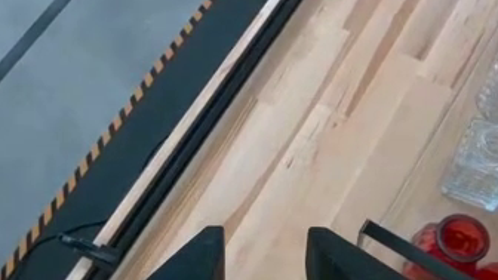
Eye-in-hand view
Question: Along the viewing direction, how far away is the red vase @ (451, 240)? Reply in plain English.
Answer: 35.1 cm.

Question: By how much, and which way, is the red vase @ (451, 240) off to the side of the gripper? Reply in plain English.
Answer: Something like 15.3 cm right.

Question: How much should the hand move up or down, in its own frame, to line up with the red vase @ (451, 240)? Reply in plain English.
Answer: Shift 11.6 cm down.

